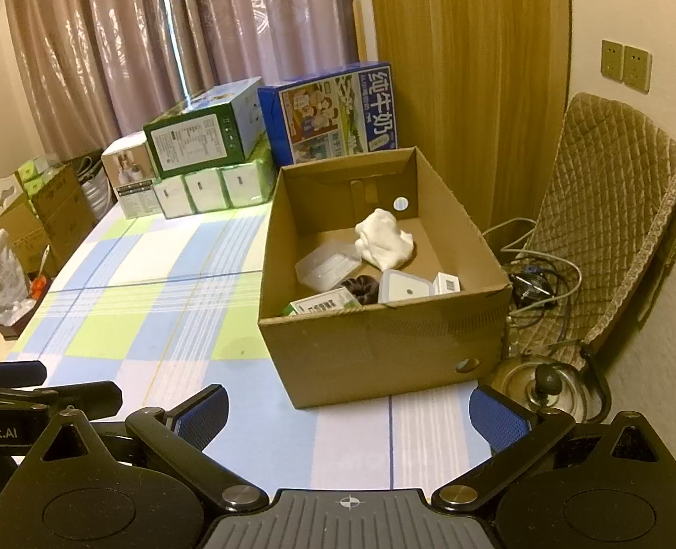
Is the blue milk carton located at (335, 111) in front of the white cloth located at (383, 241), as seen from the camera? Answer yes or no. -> no
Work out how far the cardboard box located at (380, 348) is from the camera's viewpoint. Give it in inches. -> 12.5
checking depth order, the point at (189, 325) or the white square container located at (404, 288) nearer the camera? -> white square container located at (404, 288)
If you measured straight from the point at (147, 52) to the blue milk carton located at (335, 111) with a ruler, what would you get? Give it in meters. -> 1.309
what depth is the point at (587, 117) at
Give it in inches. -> 25.1
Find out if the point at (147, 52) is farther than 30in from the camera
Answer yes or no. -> yes
